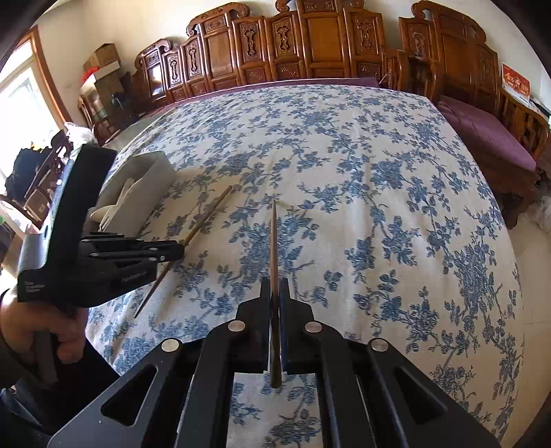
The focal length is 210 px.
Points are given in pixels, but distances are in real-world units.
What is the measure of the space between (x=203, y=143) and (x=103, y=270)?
0.373 metres

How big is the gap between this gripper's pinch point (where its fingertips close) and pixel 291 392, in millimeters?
88

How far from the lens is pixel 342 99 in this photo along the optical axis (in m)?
0.437

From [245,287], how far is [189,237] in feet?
0.332

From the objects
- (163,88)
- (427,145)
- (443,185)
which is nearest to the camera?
(443,185)

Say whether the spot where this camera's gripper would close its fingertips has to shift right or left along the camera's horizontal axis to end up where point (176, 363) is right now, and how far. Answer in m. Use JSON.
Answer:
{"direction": "left", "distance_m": 0.034}

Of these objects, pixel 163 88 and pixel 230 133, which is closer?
pixel 230 133

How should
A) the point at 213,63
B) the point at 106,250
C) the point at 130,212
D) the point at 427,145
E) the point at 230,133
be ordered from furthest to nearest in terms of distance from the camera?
1. the point at 213,63
2. the point at 230,133
3. the point at 427,145
4. the point at 130,212
5. the point at 106,250

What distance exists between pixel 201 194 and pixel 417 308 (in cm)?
30.0

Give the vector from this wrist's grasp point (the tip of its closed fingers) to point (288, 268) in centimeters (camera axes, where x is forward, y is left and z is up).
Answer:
(6.8, -1.2, 0.2)

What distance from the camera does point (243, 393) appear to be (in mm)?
134

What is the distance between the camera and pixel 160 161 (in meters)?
0.294

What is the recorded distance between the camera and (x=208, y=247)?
232 millimetres

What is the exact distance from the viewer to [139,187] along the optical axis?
265 mm

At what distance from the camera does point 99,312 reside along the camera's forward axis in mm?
201

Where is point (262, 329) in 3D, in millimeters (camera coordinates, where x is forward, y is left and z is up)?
(79, 5, -39)

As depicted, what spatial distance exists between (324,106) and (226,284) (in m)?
0.434

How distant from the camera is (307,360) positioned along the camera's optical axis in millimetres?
65

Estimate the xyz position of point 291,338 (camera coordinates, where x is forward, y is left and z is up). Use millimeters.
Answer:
(74, -6, -41)

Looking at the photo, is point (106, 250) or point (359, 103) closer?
point (106, 250)

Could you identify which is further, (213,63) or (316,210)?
(213,63)

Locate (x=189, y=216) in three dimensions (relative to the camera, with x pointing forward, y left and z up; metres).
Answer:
(0.270, 0.115, 0.021)

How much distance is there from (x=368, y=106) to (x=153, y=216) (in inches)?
19.54

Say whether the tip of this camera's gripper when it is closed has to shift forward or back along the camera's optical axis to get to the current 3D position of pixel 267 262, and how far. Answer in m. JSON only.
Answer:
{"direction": "forward", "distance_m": 0.076}

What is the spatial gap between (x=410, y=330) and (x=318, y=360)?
12.8 centimetres

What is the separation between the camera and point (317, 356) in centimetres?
6.6

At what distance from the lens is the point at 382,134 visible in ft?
1.020
